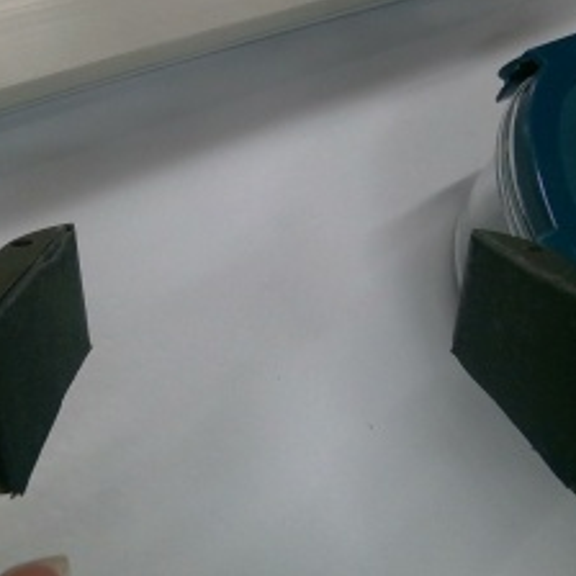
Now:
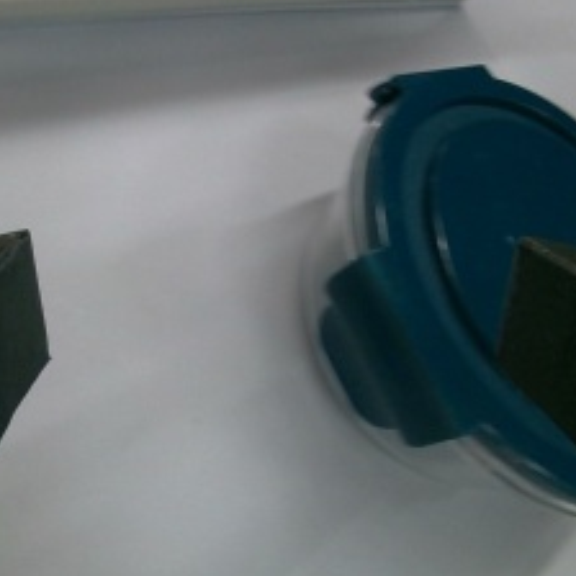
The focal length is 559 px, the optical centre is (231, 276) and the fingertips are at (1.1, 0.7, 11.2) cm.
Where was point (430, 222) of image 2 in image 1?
out of view
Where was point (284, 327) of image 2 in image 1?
[438, 324]
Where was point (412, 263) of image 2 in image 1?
out of view
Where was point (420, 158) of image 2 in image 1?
[574, 128]
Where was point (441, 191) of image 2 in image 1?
out of view
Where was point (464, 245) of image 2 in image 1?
out of view
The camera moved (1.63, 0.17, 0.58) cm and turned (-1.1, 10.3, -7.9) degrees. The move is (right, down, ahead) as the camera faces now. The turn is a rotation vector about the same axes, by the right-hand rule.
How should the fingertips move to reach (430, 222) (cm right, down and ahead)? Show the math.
In image 1: out of view, so can't triangulate
Depth ≈ 15.4 cm
Right of the camera = (x - centre x) × depth / focal length = (430 - 231) × 15.4 / 559 = 5.5 cm
Down from the camera = (y - centre y) × depth / focal length = (222 - 276) × 15.4 / 559 = -1.5 cm
From the fingertips = (right, down, depth) - fingertips = (5.5, -1.5, 15.4) - (1.1, 0.7, 11.2) = (4.4, -2.2, 4.2) cm
Is that point where the fingertips would close? no
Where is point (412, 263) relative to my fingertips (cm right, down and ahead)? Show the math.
In image 1: out of view, so can't triangulate
Depth ≈ 14.4 cm
Right of the camera = (x - centre x) × depth / focal length = (412 - 231) × 14.4 / 559 = 4.7 cm
Down from the camera = (y - centre y) × depth / focal length = (263 - 276) × 14.4 / 559 = -0.3 cm
From the fingertips = (right, down, depth) - fingertips = (4.7, -0.3, 14.4) - (1.1, 0.7, 11.2) = (3.6, -1.0, 3.2) cm
Is that point where the fingertips would close? no
